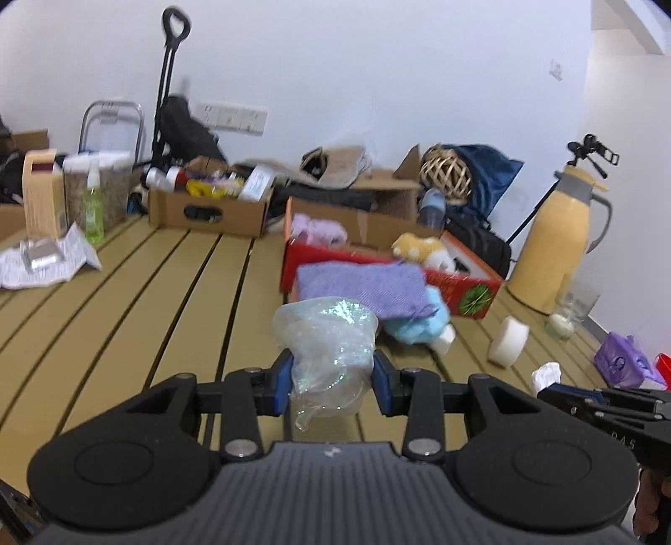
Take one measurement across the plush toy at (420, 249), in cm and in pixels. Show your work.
Actual size ≈ 11.1 cm
Edge pixels: (393, 243), (451, 257)
Size in pixels = √((451 - 393)² + (257 - 243)²) = 60 px
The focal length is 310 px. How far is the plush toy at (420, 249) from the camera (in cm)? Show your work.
Distance = focal length · actual size / size in pixels = 310 · 11.1 / 60 = 57.4 cm
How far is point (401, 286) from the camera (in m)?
0.320
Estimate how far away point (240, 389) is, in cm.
8.8
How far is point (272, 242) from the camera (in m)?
0.547
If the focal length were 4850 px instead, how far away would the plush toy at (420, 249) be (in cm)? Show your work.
Distance = focal length · actual size / size in pixels = 4850 · 11.1 / 60 = 897.2 cm
